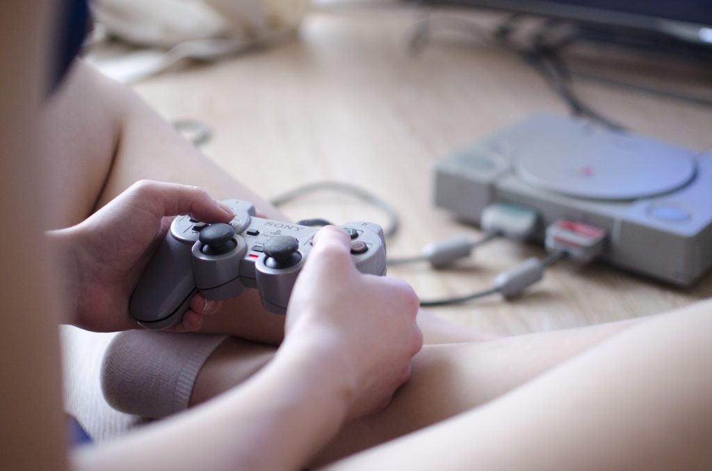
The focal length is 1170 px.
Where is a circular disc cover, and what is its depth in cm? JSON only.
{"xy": [603, 167], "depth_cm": 90.9}
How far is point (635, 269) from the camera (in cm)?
85.7
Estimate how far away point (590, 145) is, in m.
0.94
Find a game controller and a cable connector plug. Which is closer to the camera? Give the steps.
Game controller: pixel (238, 263), depth ≈ 67.4 cm
Cable connector plug: pixel (575, 240), depth ≈ 85.2 cm
Comparison: 67.4 < 85.2
Closer: game controller
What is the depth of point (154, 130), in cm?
80.9
